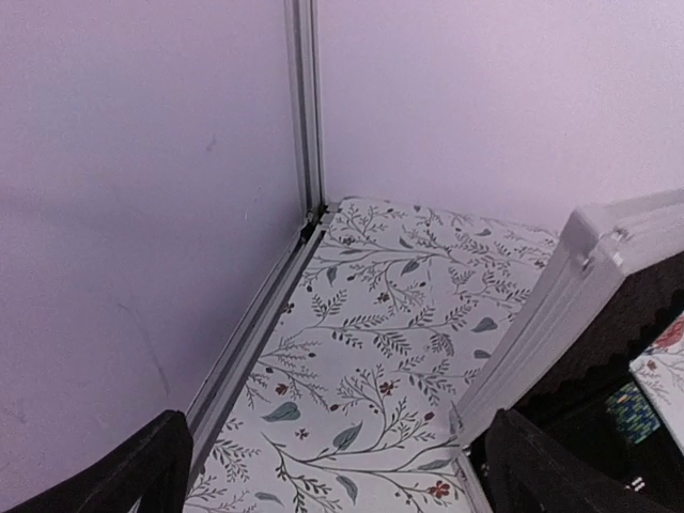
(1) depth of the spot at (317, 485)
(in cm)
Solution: ~24.9 cm.
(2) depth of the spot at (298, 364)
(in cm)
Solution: ~34.0 cm.
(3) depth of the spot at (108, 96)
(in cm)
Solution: ~19.2 cm.
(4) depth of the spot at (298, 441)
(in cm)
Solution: ~28.0 cm.
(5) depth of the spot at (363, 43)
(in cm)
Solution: ~41.6 cm.
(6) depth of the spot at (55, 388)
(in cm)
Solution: ~18.2 cm.
